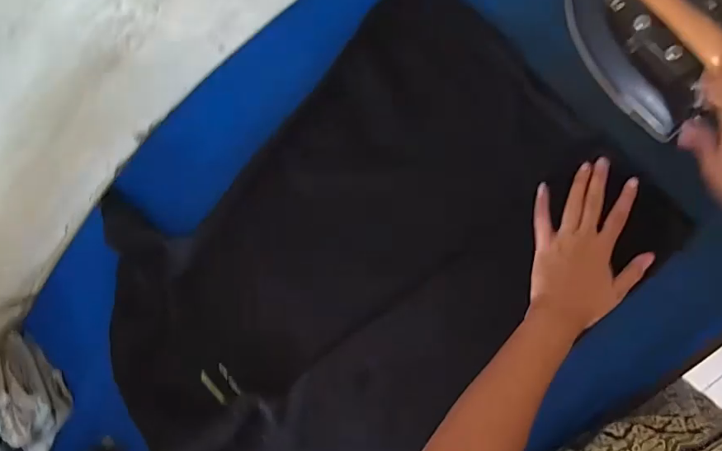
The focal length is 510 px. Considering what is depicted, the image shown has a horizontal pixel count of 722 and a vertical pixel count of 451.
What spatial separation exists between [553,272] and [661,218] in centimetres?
12.8

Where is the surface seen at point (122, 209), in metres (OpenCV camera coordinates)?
(-0.325, -0.031, 0.634)

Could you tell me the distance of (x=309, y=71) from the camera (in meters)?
0.551

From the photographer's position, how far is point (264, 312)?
56.1 cm

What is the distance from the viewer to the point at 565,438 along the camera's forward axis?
43.9 centimetres

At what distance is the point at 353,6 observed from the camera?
54.2 cm

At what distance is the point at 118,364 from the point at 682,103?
0.763 metres

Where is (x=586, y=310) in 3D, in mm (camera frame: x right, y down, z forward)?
(203, 75, 422)

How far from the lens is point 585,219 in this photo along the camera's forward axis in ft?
1.486

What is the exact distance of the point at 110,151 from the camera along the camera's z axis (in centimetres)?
60.6

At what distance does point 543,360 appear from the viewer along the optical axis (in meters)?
0.387

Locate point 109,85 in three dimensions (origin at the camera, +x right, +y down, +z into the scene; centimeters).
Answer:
(-28.7, -16.3, 50.5)

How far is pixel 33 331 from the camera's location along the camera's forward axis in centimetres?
72.8

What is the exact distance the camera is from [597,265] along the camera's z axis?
1.439 feet
